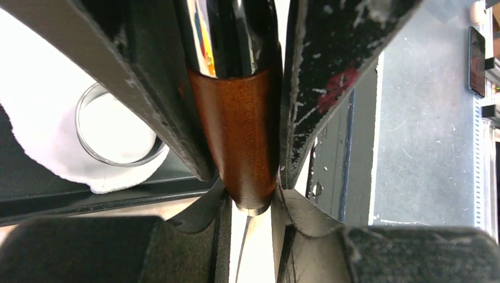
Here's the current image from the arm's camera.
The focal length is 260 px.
If a finger tracing straight across the picture must touch the white dough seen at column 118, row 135 before the brown wooden handle, does it start from the left or right?
(A) right
(B) left
-> (B)
If the brown wooden handle and the white dough were slid sideways until both sat on one line of sight from the camera, which would be hidden behind the other, the brown wooden handle or the white dough?
(A) the white dough
(B) the brown wooden handle
-> (A)
If a robot misplaced the white dough onto the brown wooden handle's location, which direction in the image fixes it, left or right?
(A) left
(B) right
-> (A)
Which half of the picture (right or left) would you mask so that the part of the black tray seen at column 37, row 194 disappears?
(A) right
(B) left
-> (B)
